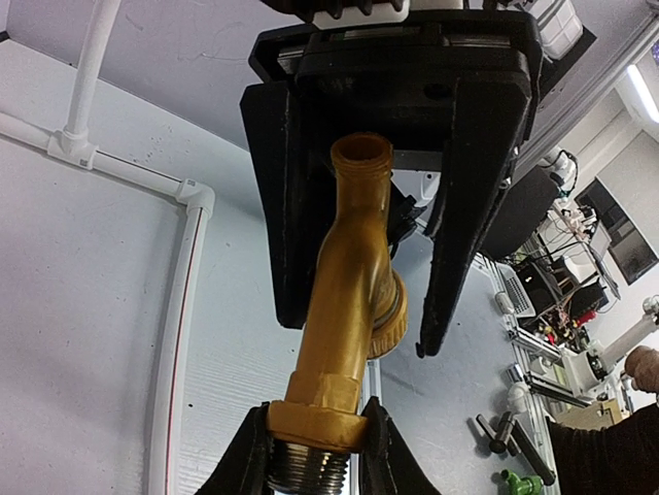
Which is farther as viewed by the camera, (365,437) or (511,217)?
(511,217)

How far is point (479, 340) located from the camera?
0.633 m

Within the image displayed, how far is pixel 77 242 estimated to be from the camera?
0.320 metres

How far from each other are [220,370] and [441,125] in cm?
31.6

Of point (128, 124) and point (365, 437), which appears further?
point (128, 124)

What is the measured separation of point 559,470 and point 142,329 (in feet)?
3.170

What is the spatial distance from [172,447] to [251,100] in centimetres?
29.3

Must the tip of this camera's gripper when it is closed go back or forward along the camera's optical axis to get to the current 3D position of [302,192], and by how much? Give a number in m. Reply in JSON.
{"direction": "forward", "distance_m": 0.024}

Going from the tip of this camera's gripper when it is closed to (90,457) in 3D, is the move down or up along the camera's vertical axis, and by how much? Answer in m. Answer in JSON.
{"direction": "down", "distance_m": 0.127}

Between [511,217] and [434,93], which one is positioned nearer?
[434,93]

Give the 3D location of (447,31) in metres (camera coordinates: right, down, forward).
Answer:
(0.039, -0.065, 0.091)

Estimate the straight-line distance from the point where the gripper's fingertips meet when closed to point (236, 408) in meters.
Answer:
0.265

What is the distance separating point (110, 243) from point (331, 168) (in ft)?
1.053

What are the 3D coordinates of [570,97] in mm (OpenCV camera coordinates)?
(475, -272, 509)

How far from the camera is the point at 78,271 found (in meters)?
0.303

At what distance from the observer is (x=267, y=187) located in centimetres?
11.0

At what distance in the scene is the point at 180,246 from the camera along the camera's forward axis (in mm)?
400

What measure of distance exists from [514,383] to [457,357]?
6.90 inches

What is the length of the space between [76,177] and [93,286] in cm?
15.9

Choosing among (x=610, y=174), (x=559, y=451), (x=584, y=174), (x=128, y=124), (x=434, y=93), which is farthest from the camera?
(x=584, y=174)

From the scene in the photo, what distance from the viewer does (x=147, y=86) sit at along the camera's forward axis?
54.0cm

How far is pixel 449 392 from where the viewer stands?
491mm

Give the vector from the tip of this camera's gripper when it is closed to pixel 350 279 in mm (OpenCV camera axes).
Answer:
(8, -41, 5)

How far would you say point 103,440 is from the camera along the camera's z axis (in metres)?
0.225

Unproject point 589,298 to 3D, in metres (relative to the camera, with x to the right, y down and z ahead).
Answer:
(3.347, 0.715, 3.441)

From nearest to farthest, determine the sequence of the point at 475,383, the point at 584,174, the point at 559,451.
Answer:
the point at 475,383
the point at 559,451
the point at 584,174

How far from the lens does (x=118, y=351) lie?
283mm
